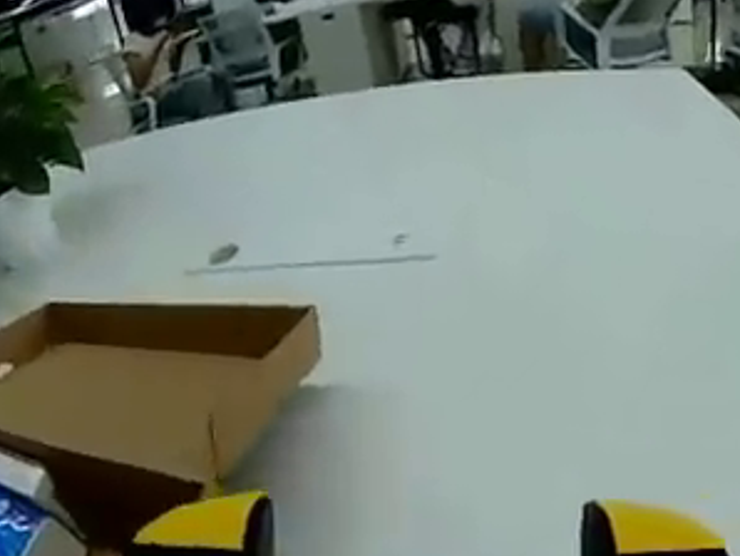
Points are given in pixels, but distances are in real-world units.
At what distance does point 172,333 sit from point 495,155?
18.35 inches

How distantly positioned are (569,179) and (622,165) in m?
0.080

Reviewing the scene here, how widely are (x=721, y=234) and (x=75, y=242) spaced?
0.890 metres

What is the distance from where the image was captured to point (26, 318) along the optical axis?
41.8 cm

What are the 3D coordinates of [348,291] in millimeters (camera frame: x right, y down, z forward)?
(-20, 13, 494)

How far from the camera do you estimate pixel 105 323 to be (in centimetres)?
43.0

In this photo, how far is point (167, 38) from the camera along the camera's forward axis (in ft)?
9.662

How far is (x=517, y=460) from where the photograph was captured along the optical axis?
310 millimetres

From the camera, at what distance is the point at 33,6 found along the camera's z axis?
4.359 metres

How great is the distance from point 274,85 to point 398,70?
2.647 feet

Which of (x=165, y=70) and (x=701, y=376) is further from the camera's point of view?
(x=165, y=70)

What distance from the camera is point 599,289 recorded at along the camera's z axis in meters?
0.416

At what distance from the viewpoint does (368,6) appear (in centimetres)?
288.3

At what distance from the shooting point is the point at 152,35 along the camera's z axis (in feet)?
9.642

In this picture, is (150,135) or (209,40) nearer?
(150,135)

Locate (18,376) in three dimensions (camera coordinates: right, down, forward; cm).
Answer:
(-31.2, 8.6, 38.2)

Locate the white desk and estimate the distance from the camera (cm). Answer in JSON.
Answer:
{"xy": [617, 311], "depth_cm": 39.2}
